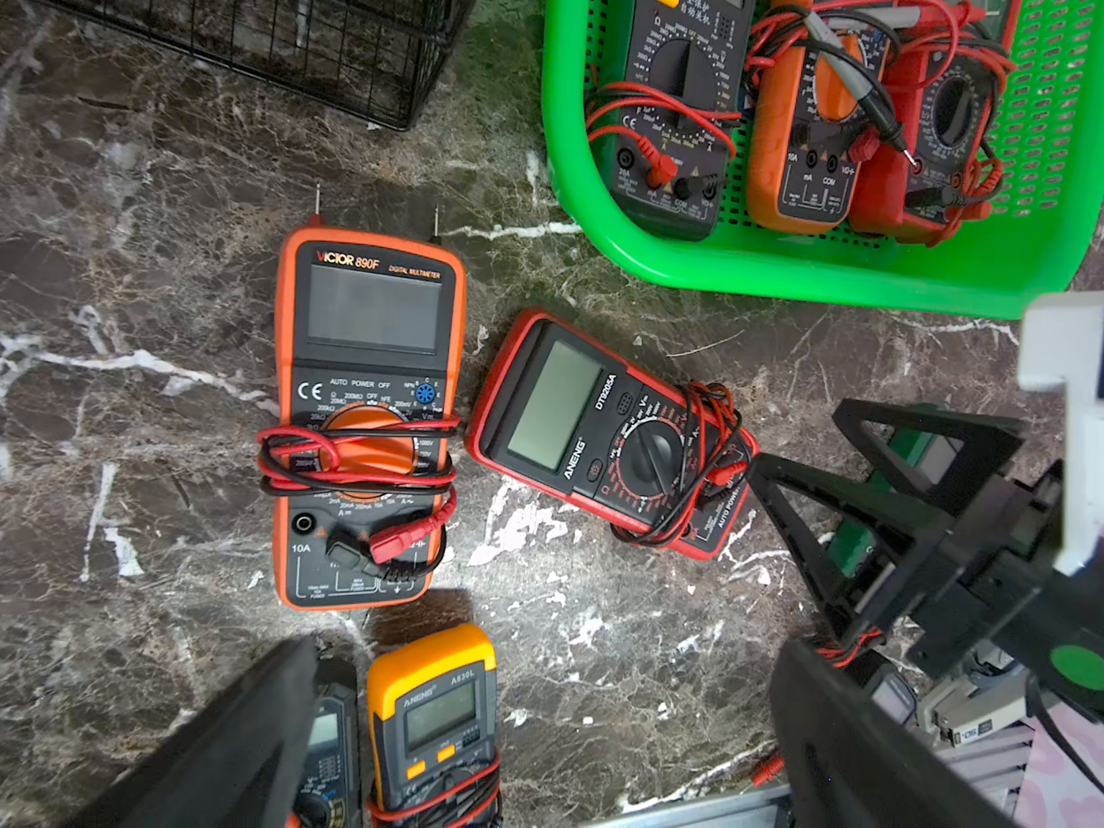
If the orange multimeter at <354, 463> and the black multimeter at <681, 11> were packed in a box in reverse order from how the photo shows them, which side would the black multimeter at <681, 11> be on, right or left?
Left.
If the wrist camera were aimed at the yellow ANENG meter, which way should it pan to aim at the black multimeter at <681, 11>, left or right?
Right.
